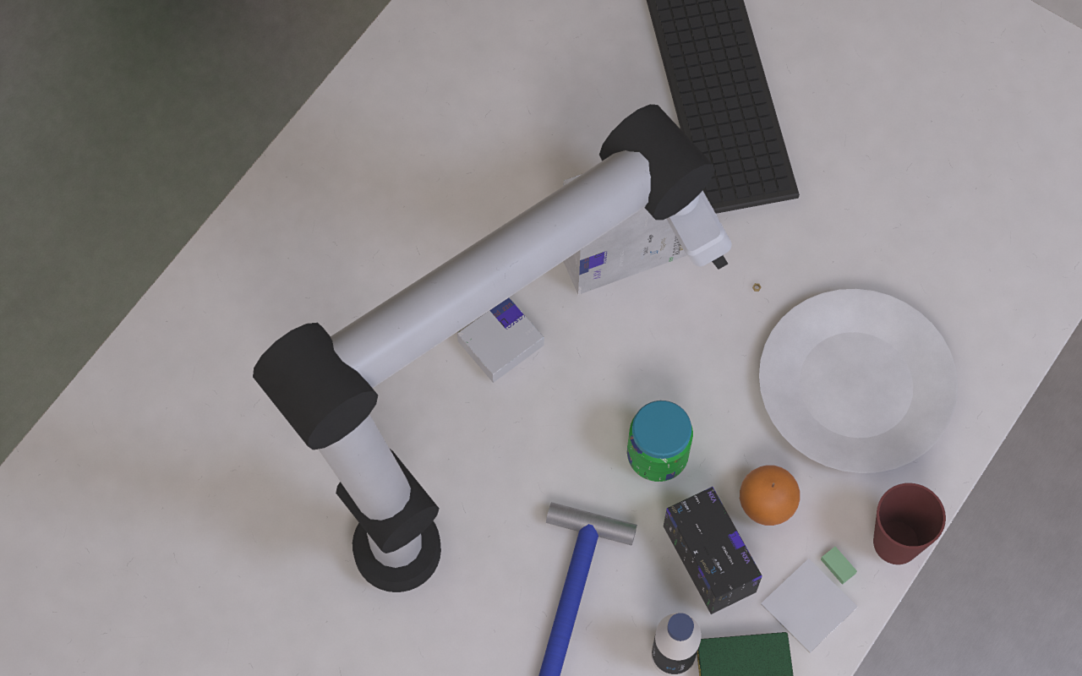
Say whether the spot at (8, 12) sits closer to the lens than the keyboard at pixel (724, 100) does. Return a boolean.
False

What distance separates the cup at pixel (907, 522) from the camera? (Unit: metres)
About 2.55 metres.

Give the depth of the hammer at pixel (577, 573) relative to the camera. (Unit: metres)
About 2.51 metres.

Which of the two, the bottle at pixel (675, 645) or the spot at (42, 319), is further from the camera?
The spot at (42, 319).

